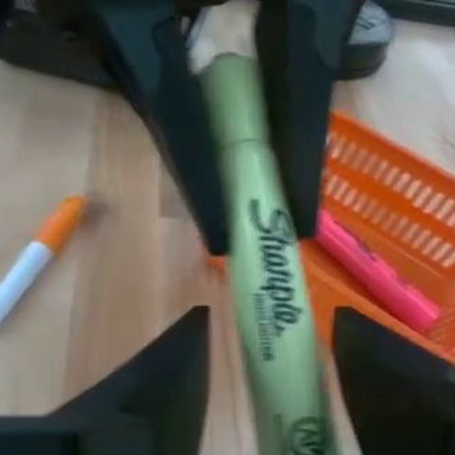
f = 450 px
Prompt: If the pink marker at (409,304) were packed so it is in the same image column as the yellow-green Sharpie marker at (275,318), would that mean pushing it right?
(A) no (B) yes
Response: A

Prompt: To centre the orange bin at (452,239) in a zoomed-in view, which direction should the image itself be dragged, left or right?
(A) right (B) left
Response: B

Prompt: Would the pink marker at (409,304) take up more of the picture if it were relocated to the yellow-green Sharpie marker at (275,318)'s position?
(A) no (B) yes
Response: B

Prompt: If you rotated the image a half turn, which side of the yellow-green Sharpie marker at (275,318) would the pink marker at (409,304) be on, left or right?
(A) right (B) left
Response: B

